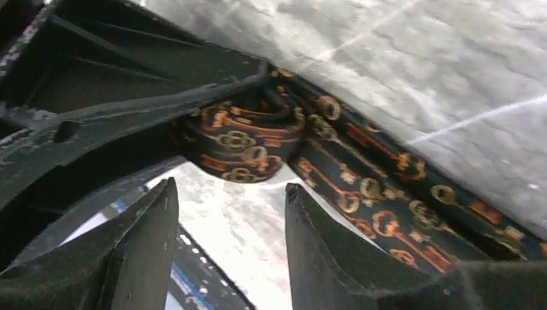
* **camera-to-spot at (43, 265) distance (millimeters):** 75
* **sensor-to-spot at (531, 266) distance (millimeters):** 35
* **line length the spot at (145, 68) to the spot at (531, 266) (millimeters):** 144
